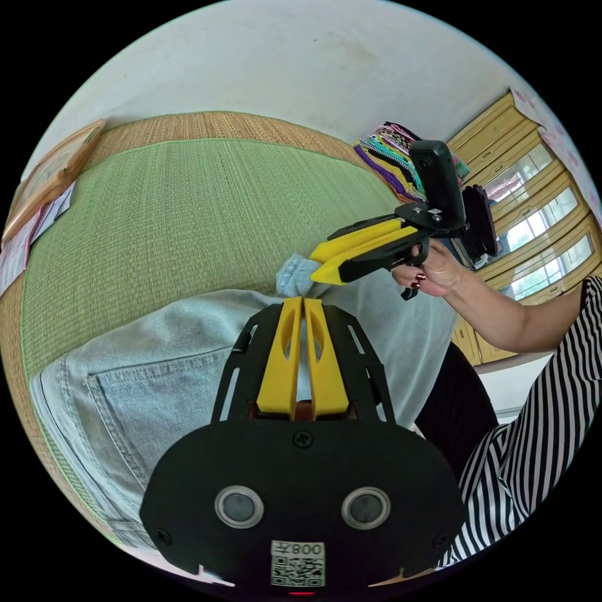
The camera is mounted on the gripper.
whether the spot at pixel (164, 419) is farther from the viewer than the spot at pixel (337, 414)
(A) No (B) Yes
B
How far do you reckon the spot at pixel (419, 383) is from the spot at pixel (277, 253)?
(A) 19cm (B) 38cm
B
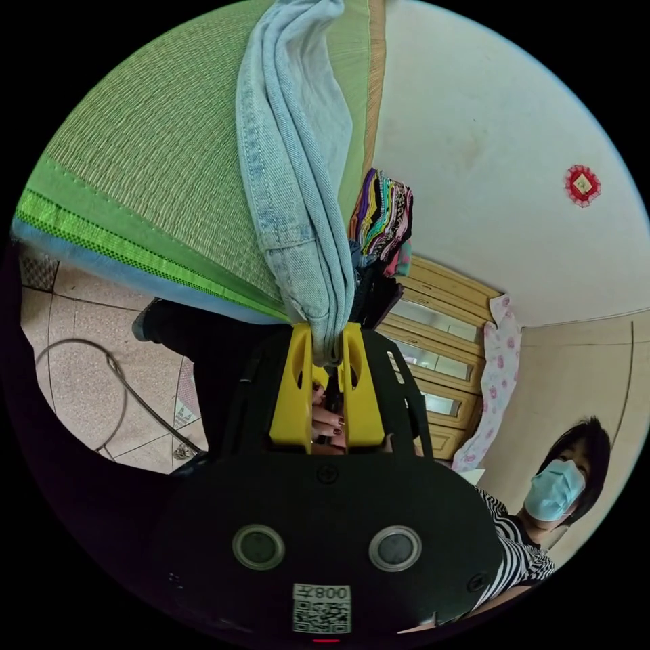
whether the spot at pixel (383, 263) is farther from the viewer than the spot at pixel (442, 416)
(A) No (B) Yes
A
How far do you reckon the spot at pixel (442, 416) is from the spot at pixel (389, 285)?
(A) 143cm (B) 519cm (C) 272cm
A
